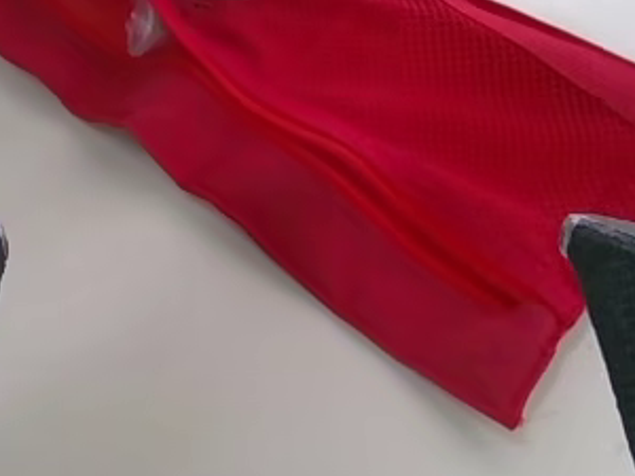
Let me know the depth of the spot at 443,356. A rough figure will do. ~0.27 metres.
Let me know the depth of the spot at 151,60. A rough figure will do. ~0.32 metres.
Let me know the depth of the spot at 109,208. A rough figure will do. ~0.29 metres.
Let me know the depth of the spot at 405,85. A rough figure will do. ~0.34 metres.
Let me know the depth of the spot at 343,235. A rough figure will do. ~0.29 metres.
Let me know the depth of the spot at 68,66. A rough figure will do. ~0.31 metres.
